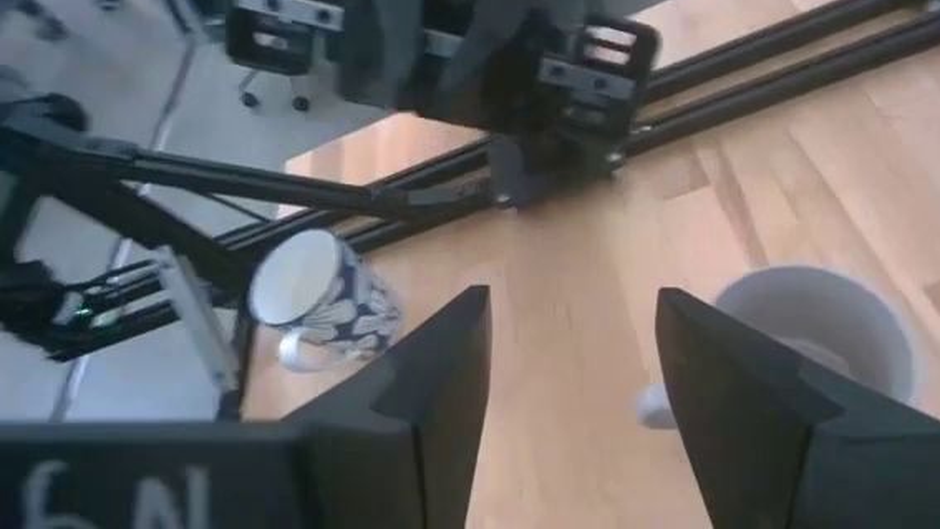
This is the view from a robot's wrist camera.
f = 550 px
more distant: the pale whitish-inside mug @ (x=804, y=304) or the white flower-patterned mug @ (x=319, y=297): The white flower-patterned mug
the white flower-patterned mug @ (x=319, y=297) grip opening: 0.083 m
